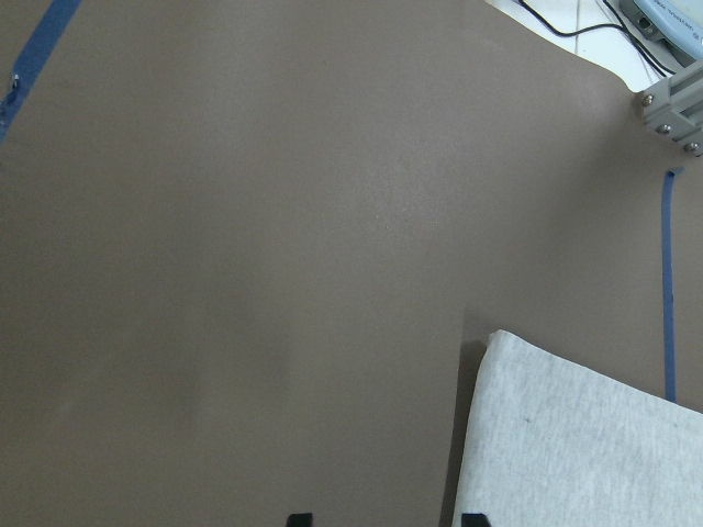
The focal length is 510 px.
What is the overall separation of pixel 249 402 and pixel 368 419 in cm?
5.7

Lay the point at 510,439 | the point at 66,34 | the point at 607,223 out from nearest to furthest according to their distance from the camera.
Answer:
the point at 66,34
the point at 510,439
the point at 607,223

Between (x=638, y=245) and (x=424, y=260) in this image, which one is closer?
(x=424, y=260)

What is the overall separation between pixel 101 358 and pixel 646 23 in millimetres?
721

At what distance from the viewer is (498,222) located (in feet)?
1.01

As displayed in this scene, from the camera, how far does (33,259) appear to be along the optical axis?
0.20 metres

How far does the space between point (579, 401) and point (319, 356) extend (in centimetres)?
15.9

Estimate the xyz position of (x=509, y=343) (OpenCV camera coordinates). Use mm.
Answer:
(82, 40, 267)

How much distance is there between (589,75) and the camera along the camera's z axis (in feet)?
1.26

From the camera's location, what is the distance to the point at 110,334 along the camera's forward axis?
20.4 cm

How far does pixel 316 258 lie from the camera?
25.1cm

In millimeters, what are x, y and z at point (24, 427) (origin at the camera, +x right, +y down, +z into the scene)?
(-118, 58, 183)

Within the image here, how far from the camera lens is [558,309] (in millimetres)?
309

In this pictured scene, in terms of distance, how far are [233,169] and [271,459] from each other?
13.3 centimetres

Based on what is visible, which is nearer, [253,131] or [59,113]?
[59,113]

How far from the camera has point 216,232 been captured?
0.765 feet

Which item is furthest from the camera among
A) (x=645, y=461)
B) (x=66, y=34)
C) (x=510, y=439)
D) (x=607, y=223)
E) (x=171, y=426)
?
(x=607, y=223)

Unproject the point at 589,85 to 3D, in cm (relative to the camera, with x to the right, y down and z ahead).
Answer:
(17.8, -13.6, 38.2)

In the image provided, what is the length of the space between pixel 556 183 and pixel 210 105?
22.4 centimetres

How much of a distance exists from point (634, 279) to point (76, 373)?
1.095 feet

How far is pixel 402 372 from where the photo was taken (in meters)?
0.25

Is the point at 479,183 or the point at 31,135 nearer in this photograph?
the point at 31,135

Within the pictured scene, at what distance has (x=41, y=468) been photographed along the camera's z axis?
0.18 meters
